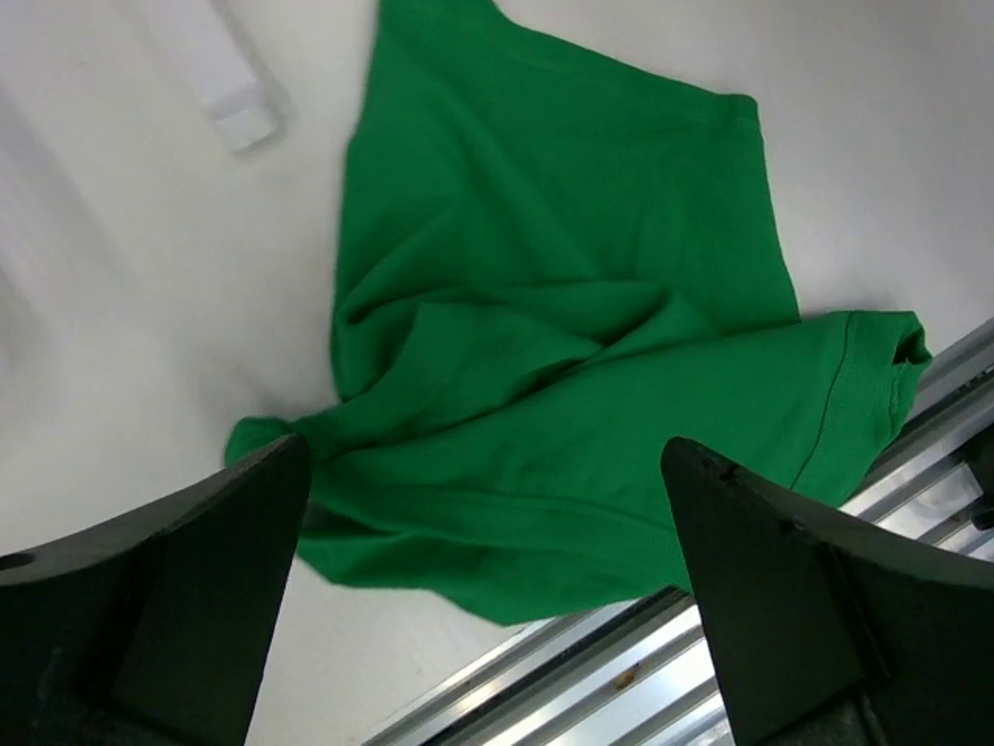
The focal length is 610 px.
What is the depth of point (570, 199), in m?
0.295
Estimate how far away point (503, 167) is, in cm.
27.9
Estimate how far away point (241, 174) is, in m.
0.290
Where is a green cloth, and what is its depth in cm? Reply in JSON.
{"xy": [564, 299], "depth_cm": 28.1}
